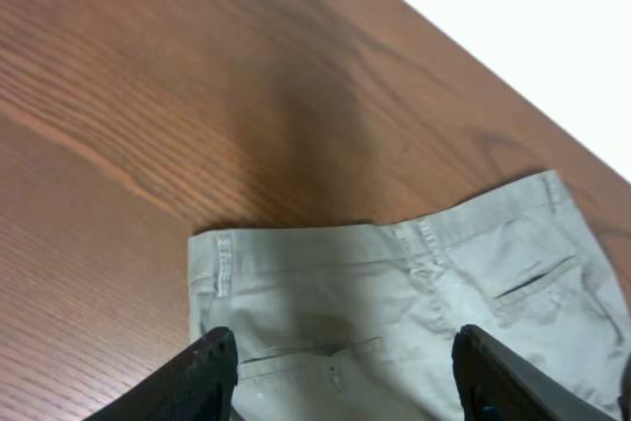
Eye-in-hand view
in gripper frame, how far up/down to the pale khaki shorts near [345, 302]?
6.1 in down.
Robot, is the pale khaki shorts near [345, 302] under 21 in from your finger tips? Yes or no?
Yes.
